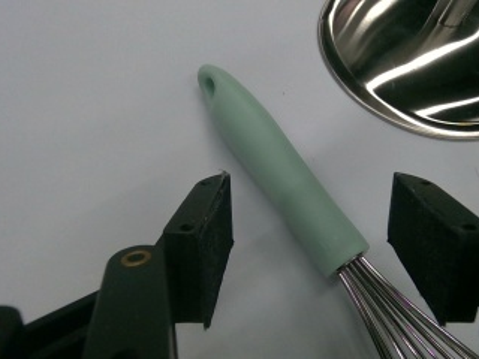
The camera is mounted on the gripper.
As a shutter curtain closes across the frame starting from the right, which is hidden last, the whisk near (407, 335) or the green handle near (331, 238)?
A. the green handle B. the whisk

A

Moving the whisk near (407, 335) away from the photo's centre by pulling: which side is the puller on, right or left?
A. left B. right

B

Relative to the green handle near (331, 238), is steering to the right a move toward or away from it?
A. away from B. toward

B

